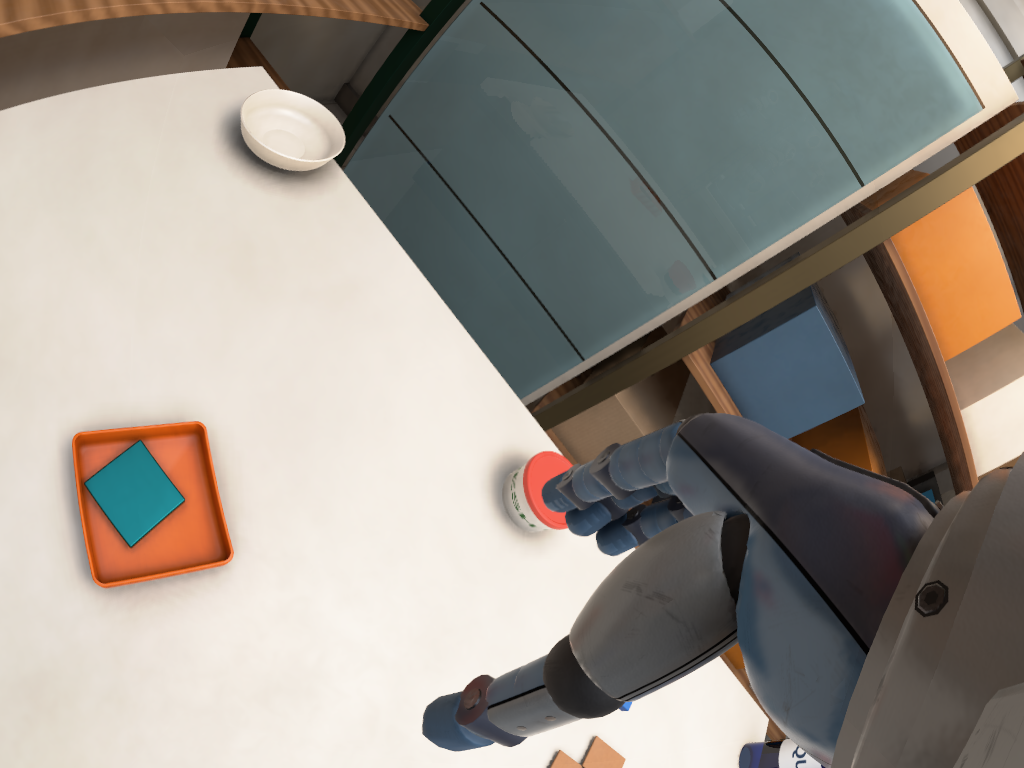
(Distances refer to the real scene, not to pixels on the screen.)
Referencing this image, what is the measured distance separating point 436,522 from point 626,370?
2.157 feet

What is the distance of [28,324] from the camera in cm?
29.8

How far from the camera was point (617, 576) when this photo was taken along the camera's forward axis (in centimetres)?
8.0

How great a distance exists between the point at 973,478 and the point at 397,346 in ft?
4.138

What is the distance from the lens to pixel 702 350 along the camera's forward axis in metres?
1.077

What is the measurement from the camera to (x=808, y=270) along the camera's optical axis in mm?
777

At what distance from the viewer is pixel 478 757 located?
1.388 ft

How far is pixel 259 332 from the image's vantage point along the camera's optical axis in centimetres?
48.5

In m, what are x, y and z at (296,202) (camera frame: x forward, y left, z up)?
(0.594, 0.297, 0.251)

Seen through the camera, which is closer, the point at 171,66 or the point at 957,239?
the point at 957,239

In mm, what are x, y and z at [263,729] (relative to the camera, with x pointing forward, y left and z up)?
(311, 218, -303)

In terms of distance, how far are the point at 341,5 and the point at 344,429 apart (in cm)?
84.9

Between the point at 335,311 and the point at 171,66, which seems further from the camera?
the point at 171,66

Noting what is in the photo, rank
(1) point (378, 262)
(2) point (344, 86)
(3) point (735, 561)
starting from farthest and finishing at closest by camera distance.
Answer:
(2) point (344, 86) → (1) point (378, 262) → (3) point (735, 561)

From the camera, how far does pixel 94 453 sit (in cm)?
31.3

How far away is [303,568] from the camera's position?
0.412 metres

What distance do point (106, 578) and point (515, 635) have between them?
1.469 ft

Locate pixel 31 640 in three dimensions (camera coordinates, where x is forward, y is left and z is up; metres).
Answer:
(0.209, 0.382, -0.204)

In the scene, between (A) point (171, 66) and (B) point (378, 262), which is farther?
(A) point (171, 66)

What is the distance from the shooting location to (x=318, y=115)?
0.642 metres

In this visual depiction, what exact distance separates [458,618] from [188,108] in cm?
78.0

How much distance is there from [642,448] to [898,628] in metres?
0.096

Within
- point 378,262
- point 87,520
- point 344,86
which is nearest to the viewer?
point 87,520
